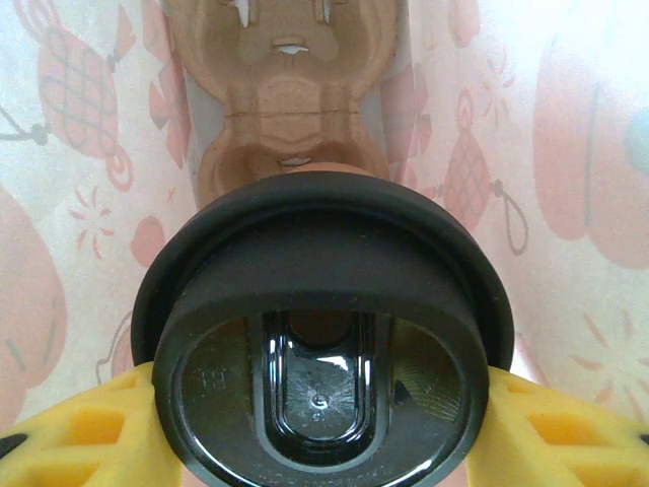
[INFO] camera proximity the takeout coffee near <319, 335> vs the spot at <264, 20>: the takeout coffee near <319, 335>
[INFO] the cardboard tray near <289, 91> distance from lens: 20 centimeters
[INFO] distance from camera to the spot at <7, 142>: 9 centimeters
[INFO] 3D distance between the takeout coffee near <319, 335> and the cardboard tray near <289, 91>: 16 centimeters
